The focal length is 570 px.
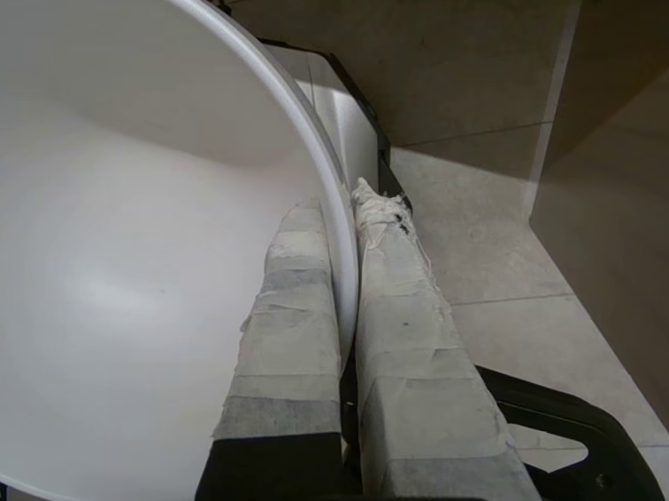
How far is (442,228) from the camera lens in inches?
45.11

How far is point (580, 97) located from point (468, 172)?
288 millimetres

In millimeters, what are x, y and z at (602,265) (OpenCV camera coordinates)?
(284, 16, 628)

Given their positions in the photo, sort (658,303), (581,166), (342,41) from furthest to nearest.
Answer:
1. (342,41)
2. (581,166)
3. (658,303)

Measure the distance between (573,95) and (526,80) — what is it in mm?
160

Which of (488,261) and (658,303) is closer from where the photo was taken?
(658,303)

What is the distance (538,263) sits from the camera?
1.129 metres

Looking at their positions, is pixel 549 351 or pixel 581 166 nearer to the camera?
pixel 581 166

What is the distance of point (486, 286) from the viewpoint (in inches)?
45.70

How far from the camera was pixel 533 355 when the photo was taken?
1.182 metres

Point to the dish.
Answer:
(35, 258)

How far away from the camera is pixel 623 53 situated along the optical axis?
0.685m

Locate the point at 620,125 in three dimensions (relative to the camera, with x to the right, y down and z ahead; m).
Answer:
(0.313, -0.138, 0.644)

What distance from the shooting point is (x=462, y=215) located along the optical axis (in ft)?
3.706

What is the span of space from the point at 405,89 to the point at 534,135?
0.822ft

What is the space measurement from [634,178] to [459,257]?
59.0 cm

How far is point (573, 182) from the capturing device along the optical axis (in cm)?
80.3

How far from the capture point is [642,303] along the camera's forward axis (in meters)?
0.507
